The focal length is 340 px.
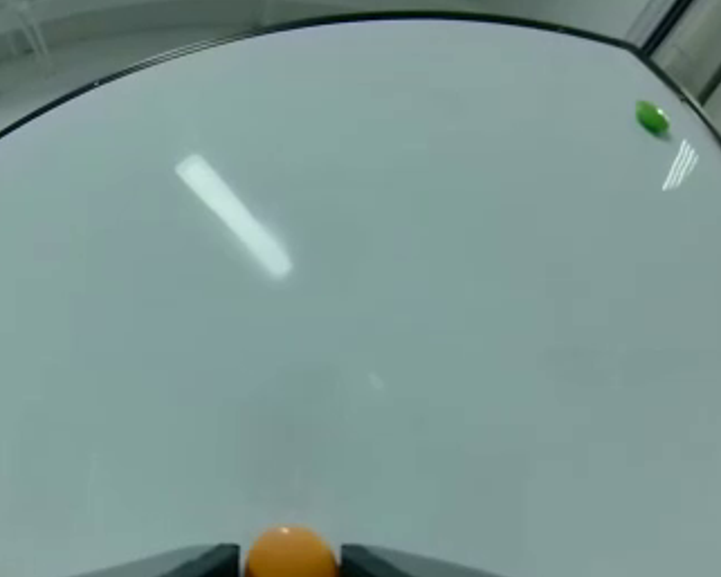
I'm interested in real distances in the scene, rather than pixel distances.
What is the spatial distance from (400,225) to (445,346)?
58 mm

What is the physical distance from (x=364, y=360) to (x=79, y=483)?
125mm

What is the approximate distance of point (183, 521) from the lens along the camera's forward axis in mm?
86

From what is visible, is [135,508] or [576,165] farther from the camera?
[576,165]

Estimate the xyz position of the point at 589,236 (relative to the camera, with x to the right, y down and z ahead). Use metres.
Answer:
(0.108, -0.028, 0.155)

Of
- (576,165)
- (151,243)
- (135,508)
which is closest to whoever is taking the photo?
(135,508)

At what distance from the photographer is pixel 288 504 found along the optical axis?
9.3 centimetres

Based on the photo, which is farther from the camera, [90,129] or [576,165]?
[90,129]

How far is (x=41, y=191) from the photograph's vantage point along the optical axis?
189mm

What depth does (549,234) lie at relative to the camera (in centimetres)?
15.4

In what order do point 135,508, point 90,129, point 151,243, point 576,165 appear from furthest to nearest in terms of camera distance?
point 90,129
point 576,165
point 151,243
point 135,508

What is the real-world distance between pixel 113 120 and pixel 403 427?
0.308m

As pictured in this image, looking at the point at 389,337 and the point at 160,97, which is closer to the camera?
the point at 389,337

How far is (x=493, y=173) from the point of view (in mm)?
174

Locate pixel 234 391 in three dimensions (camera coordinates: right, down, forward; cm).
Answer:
(-4.5, 3.7, 11.3)

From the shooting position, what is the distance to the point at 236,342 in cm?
12.3

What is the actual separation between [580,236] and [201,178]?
19.2 centimetres

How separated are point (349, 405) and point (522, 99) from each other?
224 millimetres

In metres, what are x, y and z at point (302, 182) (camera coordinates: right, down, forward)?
(-0.028, -0.053, 0.170)

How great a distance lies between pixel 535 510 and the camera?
9.3 centimetres

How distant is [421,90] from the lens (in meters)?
0.217

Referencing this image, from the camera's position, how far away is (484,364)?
0.395ft

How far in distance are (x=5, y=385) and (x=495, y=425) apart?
227 millimetres
